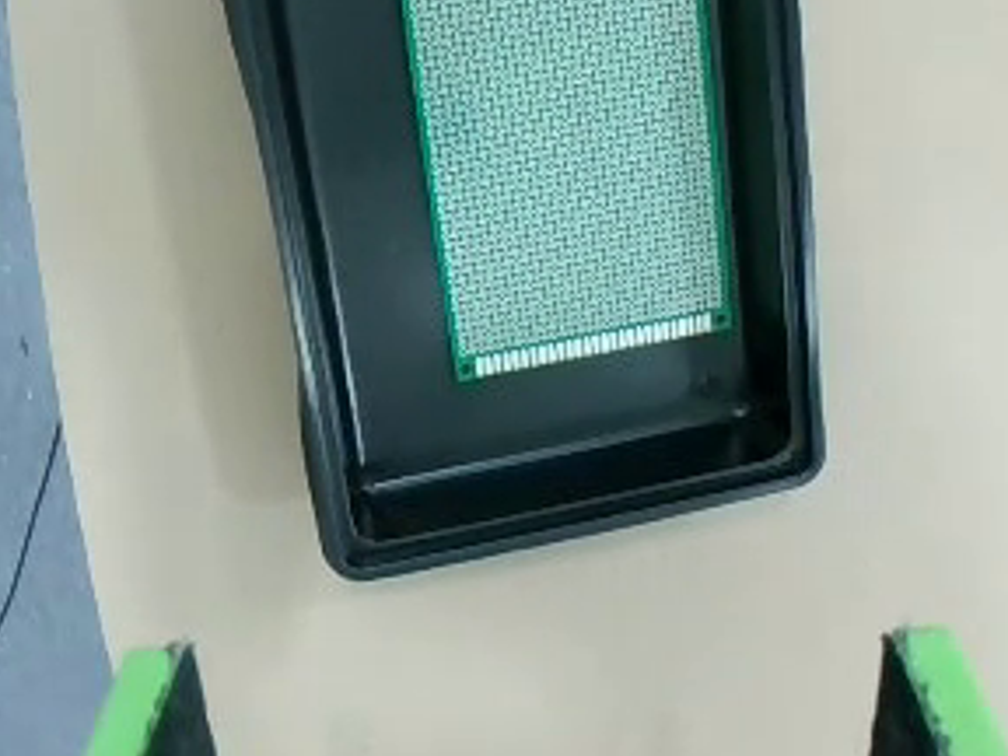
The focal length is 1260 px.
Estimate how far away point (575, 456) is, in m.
0.352
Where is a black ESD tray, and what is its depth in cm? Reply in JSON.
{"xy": [439, 467], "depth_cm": 34.5}
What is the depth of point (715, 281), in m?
0.350
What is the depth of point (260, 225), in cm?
31.9
